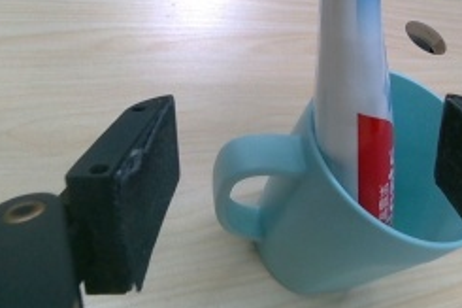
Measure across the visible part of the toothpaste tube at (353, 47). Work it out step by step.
Physical size ≈ 2.0 cm
Opposite edges: (319, 49), (383, 46)
Apparent size = sqrt((383 - 319)^2 + (49 - 46)^2) = 64 px
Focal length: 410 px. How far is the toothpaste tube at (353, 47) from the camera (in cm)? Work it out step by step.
Depth = focal length * physical size / apparent size = 410 * 2.0 / 64 = 12.8 cm
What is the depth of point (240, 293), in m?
0.207
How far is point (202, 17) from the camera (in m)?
0.329
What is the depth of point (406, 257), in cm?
15.0
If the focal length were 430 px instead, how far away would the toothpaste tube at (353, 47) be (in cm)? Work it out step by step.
Depth = focal length * physical size / apparent size = 430 * 2.0 / 64 = 13.4 cm
